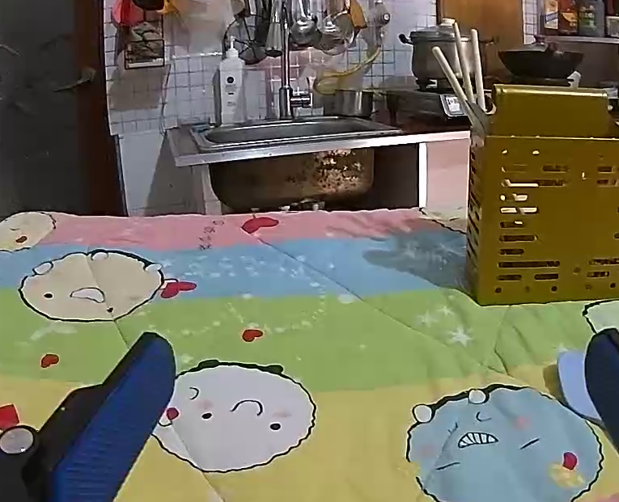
- How far from the surface at (33, 20) is the surface at (316, 217)? Answer in meters. Format: JSON
- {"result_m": 1.41}
- Compute the norm of the vector from the surface at (211, 329) to the surface at (407, 7). Answer in meters. Format: JSON
- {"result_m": 1.70}
- Between the surface at (316, 217) and the surface at (211, 329), what's closest to the camera? Format: JSON
- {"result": "surface at (211, 329)"}
